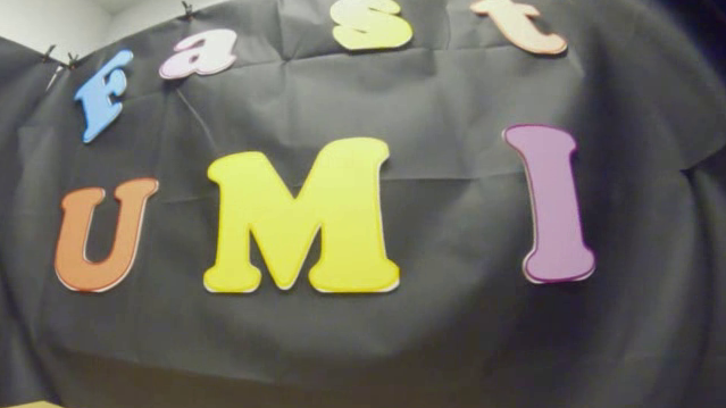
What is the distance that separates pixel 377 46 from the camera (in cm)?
80.3

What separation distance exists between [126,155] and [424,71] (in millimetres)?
765

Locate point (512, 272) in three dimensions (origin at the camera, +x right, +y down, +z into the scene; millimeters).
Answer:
(253, 106, 556)

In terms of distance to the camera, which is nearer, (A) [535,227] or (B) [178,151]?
(A) [535,227]

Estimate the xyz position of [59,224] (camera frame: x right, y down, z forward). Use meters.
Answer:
(-0.801, 0.022, 0.733)

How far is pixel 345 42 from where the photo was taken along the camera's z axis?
2.695 ft

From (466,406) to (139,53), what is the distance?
136.3 centimetres

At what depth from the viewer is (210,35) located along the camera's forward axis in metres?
0.910

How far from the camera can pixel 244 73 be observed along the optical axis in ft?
2.723

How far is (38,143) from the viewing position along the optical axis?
33.11 inches

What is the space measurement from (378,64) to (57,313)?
1041 mm

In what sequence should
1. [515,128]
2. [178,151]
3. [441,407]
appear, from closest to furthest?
[441,407] → [515,128] → [178,151]

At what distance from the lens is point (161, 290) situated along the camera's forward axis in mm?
623

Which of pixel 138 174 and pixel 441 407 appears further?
pixel 138 174

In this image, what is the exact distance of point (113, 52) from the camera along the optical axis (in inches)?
38.38

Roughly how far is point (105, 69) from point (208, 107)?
0.555 meters

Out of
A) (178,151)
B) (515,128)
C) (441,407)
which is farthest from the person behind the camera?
(178,151)

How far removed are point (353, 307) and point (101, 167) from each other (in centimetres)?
77.6

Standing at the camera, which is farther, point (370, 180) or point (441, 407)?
point (370, 180)

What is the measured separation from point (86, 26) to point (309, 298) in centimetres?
161.0

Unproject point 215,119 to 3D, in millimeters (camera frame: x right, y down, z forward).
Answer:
(-323, -235, 787)

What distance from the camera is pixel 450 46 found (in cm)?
77.5

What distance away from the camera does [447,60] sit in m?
0.758
